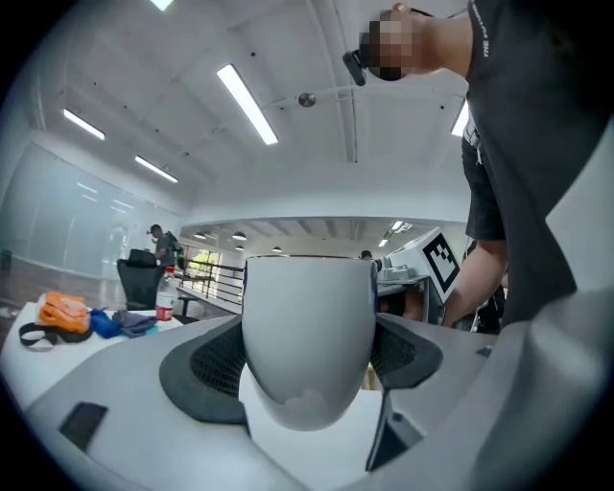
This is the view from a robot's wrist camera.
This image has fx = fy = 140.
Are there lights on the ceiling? Yes, several long, bright light fixtures are on the ceiling.
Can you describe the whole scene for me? This is a wide, fisheye view of a bright indoor workspace with a white ceiling. A smooth white piece of equipment with dark, mesh-like parts beside it fills the lower middle, and a person in dark clothes stands on the right near a black-and-white square marker. On the left are a white table with orange and blue items, a black office chair and another person farther back.
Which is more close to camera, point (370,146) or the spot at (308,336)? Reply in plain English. Point (370,146) and the spot at (308,336) differ in depth, and the closer of them is the spot at (308,336).
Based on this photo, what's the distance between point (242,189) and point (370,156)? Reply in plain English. Point (242,189) and point (370,156) sit about 3.22 meters from each other.
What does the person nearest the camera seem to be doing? Possibly handling or setting up equipment.
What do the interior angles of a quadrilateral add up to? The interior angles of a quadrilateral add up to 360 degrees.
